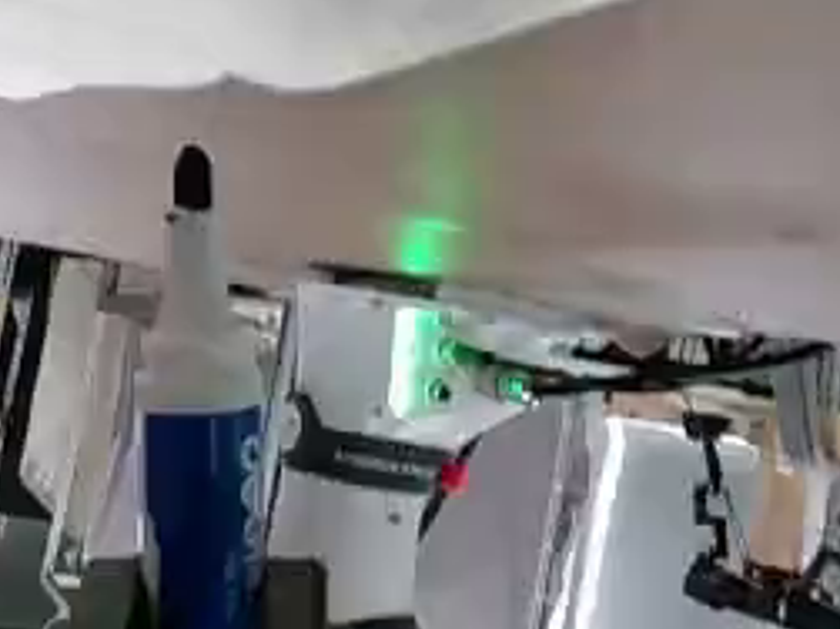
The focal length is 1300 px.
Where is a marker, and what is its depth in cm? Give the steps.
Location: (202, 393)
Edges: (148, 550), (259, 550)
Span in the image = 259 - 148 = 111 px
True span ≈ 1.2 cm
Depth = focal length × true span / span in the image = 1300 × 1.2 / 111 = 14.1 cm
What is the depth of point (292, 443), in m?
0.94
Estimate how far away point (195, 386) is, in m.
0.14
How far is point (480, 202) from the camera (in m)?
0.47
